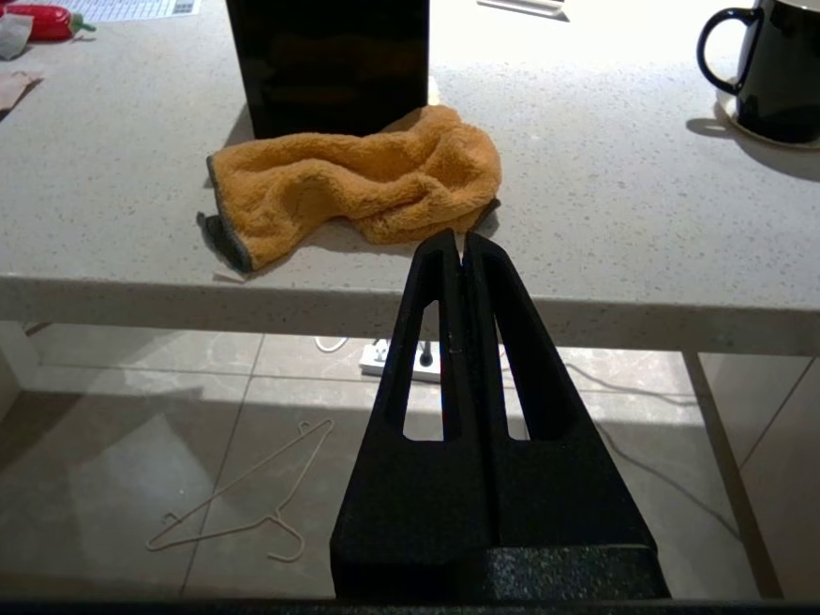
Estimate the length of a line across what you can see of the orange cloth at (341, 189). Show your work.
Real size: about 17.1 cm
Edges: (217, 213), (499, 160)
Size in pixels = sqrt((499 - 217)^2 + (213 - 160)^2) = 287 px
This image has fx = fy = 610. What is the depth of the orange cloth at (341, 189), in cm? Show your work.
Distance from the camera = focal length * real size / size in pixels = 610 * 17.1 / 287 = 36.3 cm
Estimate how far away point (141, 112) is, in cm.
49.7
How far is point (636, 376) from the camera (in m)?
1.494
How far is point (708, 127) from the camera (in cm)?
47.7
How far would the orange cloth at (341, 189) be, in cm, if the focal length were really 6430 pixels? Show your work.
Distance from the camera = focal length * real size / size in pixels = 6430 * 17.1 / 287 = 383.1 cm
